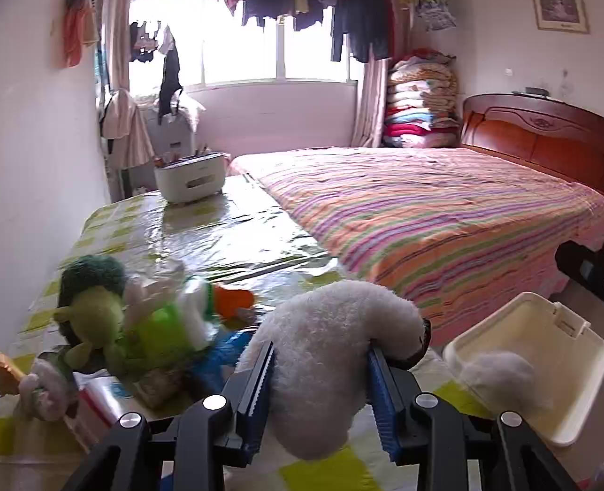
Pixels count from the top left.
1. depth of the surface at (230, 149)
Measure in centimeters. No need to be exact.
259
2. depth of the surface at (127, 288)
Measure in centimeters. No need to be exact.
21
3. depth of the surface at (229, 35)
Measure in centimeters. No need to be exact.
211
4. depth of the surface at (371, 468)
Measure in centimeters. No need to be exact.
15
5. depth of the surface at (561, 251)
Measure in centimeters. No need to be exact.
11
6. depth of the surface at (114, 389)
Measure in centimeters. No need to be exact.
17
